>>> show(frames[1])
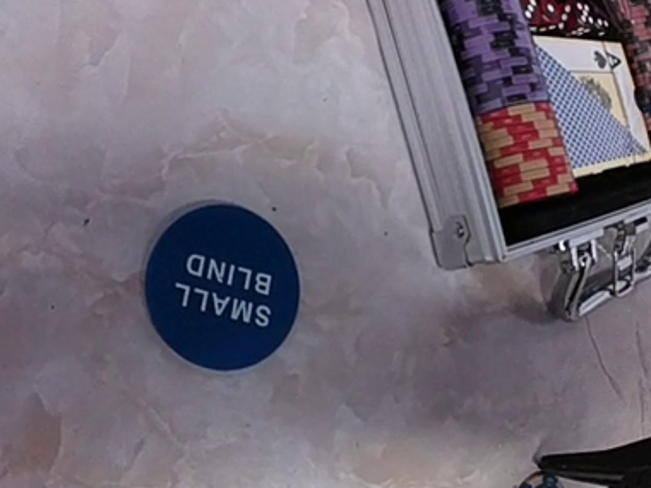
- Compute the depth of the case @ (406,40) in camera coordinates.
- 21.2 centimetres.
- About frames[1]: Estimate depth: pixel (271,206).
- 19.2 centimetres.
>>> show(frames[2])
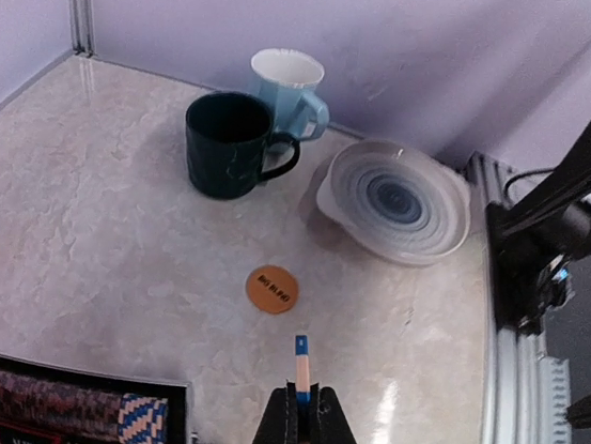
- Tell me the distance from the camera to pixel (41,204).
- 34.9 centimetres.
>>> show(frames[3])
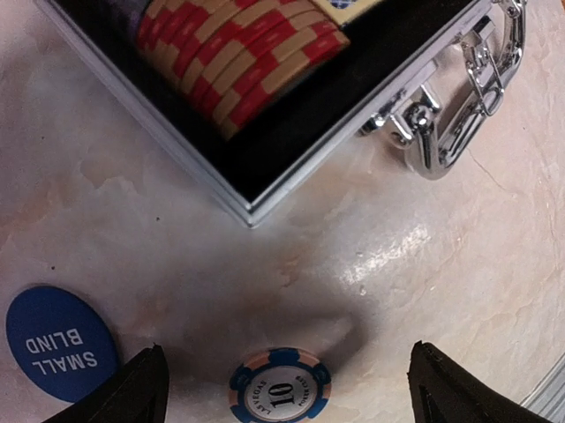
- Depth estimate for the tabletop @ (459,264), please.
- 11.9 centimetres.
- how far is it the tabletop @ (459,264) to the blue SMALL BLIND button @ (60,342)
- 16.1 centimetres.
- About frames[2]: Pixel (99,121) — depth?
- 44.6 centimetres.
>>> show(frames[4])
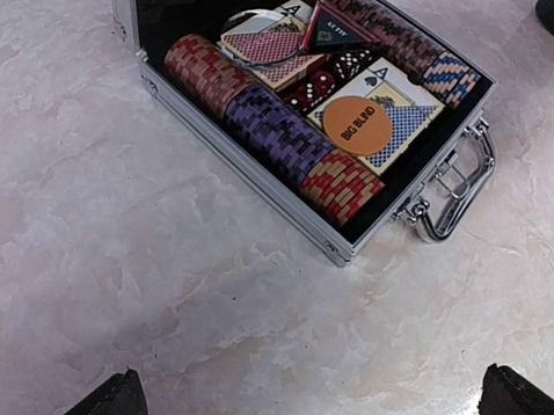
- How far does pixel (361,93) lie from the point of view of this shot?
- 28.5 centimetres.
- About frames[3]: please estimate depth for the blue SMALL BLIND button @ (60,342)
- 8.5 centimetres.
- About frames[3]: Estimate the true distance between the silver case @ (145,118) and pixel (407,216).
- 9.4 centimetres.
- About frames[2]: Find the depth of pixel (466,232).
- 41.4 centimetres.
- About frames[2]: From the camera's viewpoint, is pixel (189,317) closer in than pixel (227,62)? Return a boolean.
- True
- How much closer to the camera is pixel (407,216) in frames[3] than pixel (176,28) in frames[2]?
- 43.2 centimetres.
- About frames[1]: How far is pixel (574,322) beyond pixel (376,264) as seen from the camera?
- 5.4 centimetres.
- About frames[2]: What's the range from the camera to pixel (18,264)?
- 30.2 centimetres.
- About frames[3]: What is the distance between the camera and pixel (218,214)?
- 9.7 centimetres.
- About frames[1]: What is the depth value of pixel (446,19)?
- 20.6 centimetres.
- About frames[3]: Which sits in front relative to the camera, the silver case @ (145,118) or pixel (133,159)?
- The silver case @ (145,118).
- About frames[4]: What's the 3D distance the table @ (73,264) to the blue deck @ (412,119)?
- 25.3 centimetres.
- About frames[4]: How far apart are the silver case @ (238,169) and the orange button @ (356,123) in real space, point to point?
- 8.5 centimetres.
